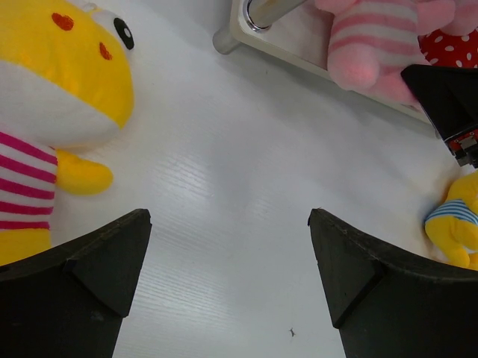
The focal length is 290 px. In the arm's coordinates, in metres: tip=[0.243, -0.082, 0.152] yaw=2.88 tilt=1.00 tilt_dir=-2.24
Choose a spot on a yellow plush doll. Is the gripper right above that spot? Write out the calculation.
Yellow plush doll: at (67, 97)
Spot straight below the gripper: (153, 200)
Error right in the picture ≈ -0.071 m
Error up in the picture ≈ 0.067 m
Picture right, in the arm's axes = (cos(yaw), sin(yaw)) = (cos(2.88), sin(2.88)) = (-0.966, 0.259)
Picture up, in the arm's axes = (-sin(yaw), cos(yaw)) = (-0.259, -0.966)
Move = error right × picture right + error up × picture up = -0.071 × (-0.966, 0.259) + 0.067 × (-0.259, -0.966) = (0.051, -0.083) m
Goal = tip + move = (0.243, -0.082) + (0.051, -0.083) = (0.294, -0.165) m
Length of the move = √(0.051² + (-0.083)²) = 0.097 m
Lined up (within 0.02 m)? 0.097 ≥ 0.02, so no
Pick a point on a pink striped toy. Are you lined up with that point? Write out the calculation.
Pink striped toy: at (374, 39)
Spot straight below the gripper: (153, 200)
Error right in the picture ≈ 0.148 m
Error up in the picture ≈ 0.135 m
Picture right, in the arm's axes = (cos(yaw), sin(yaw)) = (cos(2.88), sin(2.88)) = (-0.966, 0.259)
Picture up, in the arm's axes = (-sin(yaw), cos(yaw)) = (-0.259, -0.966)
Move = error right × picture right + error up × picture up = 0.148 × (-0.966, 0.259) + 0.135 × (-0.259, -0.966) = (-0.178, -0.092) m
Goal = tip + move = (0.243, -0.082) + (-0.178, -0.092) = (0.065, -0.174) m
Length of the move = √((-0.178)² + (-0.092)²) = 0.200 m
Lined up (within 0.02 m)? 0.200 ≥ 0.02, so no
